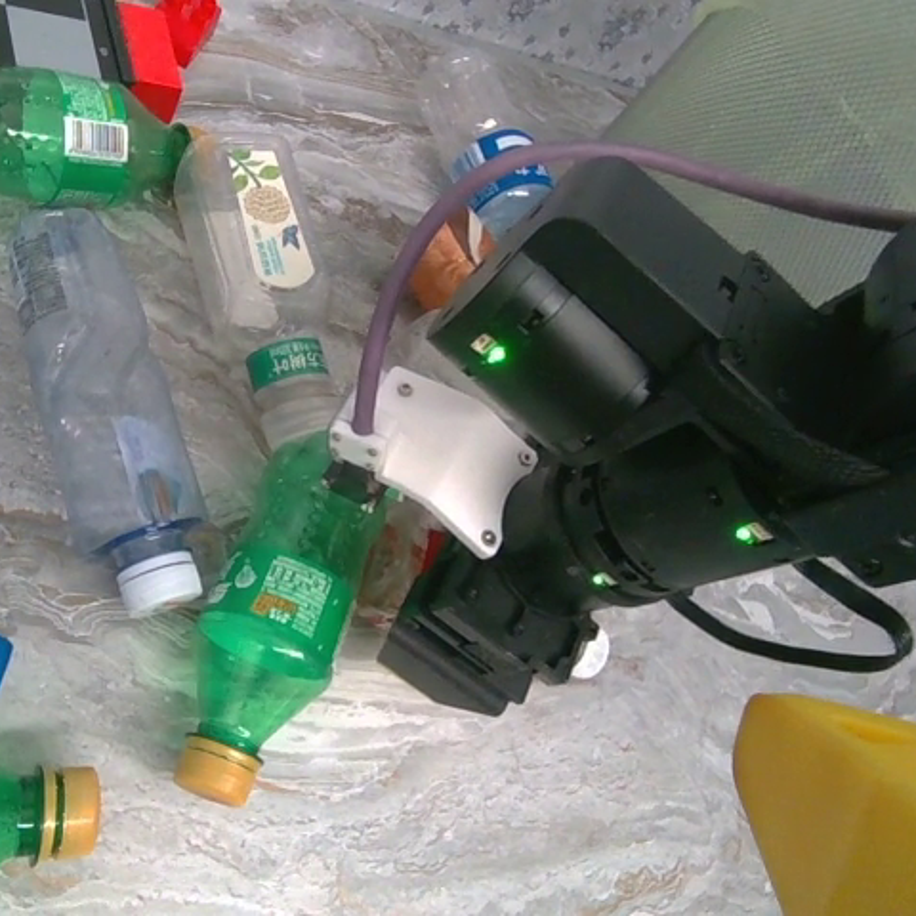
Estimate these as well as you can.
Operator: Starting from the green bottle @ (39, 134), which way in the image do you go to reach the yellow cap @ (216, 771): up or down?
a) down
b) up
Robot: a) down
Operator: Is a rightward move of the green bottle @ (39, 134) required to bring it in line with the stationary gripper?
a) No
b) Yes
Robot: b) Yes
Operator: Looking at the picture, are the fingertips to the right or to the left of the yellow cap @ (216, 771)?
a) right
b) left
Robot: a) right
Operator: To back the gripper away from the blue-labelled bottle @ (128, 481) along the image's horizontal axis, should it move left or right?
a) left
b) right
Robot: b) right
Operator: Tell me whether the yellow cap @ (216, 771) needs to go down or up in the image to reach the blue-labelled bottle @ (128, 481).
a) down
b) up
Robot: b) up
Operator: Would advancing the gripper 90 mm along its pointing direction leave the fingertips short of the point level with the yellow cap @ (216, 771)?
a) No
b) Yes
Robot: b) Yes
